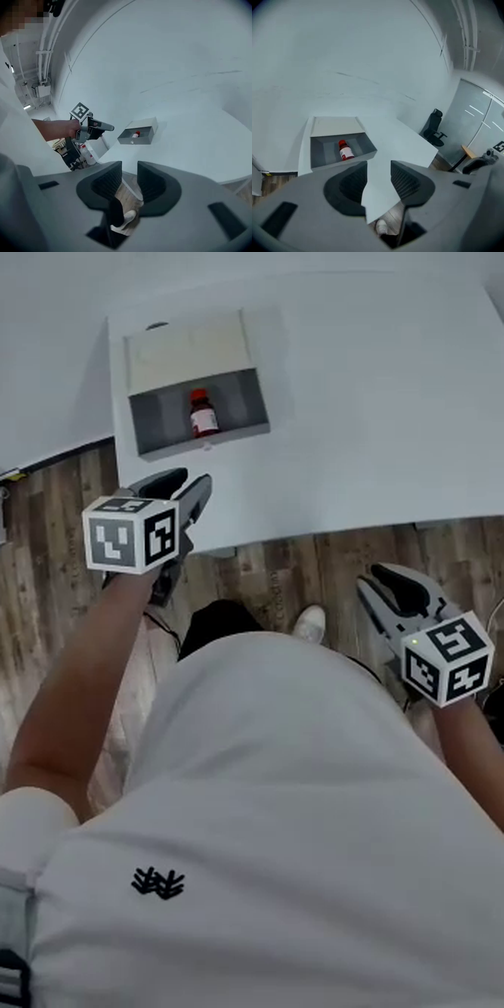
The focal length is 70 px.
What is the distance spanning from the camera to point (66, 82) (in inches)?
53.21

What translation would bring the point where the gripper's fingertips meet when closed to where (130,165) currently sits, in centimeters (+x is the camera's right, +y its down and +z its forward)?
(1.9, 13.3, 21.6)

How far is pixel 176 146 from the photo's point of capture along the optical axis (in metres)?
0.304

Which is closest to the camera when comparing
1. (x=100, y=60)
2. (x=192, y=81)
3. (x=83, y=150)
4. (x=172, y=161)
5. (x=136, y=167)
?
(x=172, y=161)

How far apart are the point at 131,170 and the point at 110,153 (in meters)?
0.212

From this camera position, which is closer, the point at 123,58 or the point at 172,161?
the point at 172,161

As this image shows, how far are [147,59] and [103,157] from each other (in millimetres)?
837

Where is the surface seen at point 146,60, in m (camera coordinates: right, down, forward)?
(0.172, -0.565, 0.499)

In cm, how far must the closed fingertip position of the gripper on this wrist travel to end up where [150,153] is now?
27.6

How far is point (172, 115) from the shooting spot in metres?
0.601

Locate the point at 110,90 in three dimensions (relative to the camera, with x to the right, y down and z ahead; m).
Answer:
(-0.196, -0.430, 0.841)

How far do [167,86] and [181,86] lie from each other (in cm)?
11.3

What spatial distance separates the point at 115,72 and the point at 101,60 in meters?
0.264

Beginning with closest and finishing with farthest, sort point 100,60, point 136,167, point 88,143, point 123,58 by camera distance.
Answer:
point 136,167, point 123,58, point 100,60, point 88,143

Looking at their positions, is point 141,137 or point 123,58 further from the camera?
point 123,58

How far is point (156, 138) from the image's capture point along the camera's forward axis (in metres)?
0.428

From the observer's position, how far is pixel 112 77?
2.445 ft

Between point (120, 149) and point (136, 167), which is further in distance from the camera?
point (120, 149)

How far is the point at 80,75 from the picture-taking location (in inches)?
39.13

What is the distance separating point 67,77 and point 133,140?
1.942 meters

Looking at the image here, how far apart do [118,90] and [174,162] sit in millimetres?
811

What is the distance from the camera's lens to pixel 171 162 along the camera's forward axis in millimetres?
247

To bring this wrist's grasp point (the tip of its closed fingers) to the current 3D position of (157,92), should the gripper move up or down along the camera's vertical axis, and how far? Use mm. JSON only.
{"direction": "up", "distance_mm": 346}

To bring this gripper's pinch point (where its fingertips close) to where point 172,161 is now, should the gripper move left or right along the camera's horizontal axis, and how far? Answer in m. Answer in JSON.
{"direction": "right", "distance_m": 0.186}

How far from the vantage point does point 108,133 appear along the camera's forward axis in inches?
48.83

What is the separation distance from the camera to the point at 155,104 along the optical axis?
646mm

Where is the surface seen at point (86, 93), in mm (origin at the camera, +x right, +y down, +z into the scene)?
(-663, -541, 1108)
